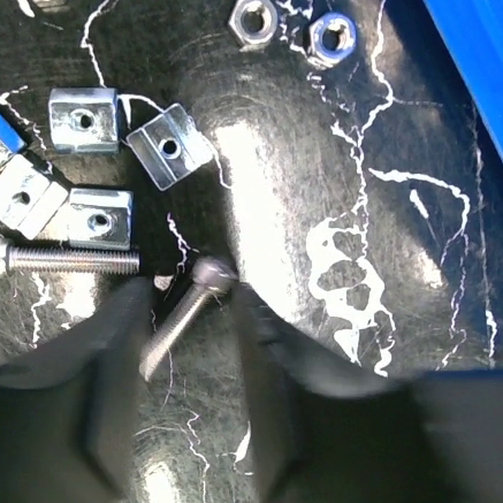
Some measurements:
Operator: What depth does the camera see the screw at 1,258 at?
Robot: 143 mm
Operator: how far is the screw at 1,258 from the small hex nut at 336,28 in real life
Robot: 126 mm
Operator: Estimate the small hex nut at 336,28's real width, not how big it looks in the image.
Robot: 14 mm
